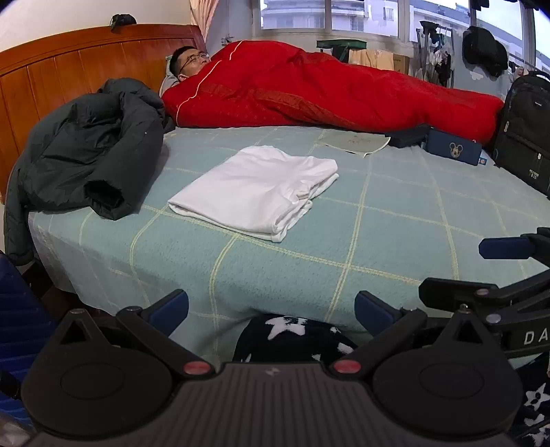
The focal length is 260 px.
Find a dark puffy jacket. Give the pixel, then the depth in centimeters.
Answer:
[89, 151], 47.8 centimeters

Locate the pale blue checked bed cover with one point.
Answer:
(395, 241)

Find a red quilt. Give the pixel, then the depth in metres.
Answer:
(309,93), 0.779 metres

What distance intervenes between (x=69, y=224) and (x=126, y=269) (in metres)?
0.20

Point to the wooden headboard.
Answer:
(69,65)

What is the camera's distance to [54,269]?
523 millimetres

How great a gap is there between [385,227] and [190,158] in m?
0.47

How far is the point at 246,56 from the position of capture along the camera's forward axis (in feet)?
2.93

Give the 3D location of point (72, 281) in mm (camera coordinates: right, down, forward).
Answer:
(-514, 128, 506)

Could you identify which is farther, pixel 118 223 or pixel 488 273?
pixel 118 223

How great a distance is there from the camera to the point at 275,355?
26.5 cm

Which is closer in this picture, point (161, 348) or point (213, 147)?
point (161, 348)

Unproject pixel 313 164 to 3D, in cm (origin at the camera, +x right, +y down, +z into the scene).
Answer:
(7.9, -13.0, 47.6)

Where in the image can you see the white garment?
(256, 191)

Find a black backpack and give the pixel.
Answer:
(526,138)

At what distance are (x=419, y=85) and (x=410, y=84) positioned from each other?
0.225 feet

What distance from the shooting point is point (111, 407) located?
3.7 cm

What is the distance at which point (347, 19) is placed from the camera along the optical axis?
183.3 cm

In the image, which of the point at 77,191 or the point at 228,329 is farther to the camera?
the point at 77,191

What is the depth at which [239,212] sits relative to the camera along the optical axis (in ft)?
1.21

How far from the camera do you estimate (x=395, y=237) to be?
0.34 metres

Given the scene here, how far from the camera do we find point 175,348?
0.07 metres

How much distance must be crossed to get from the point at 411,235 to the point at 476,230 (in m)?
0.15
